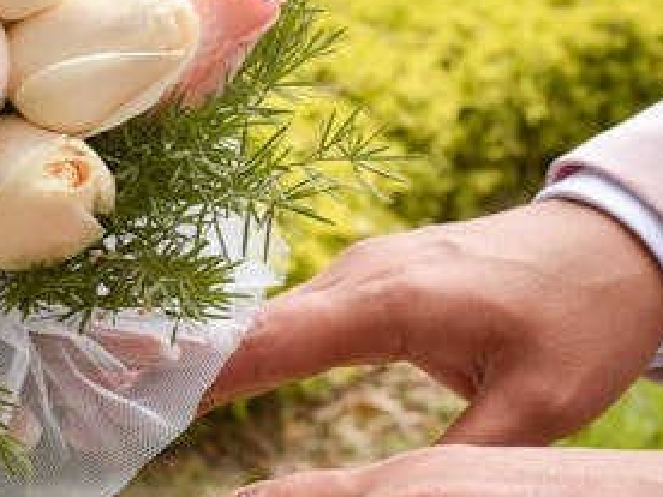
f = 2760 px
### How far into the scene is the white rose near (99, 56), counting from the camera? [cm] Number only.
70.6

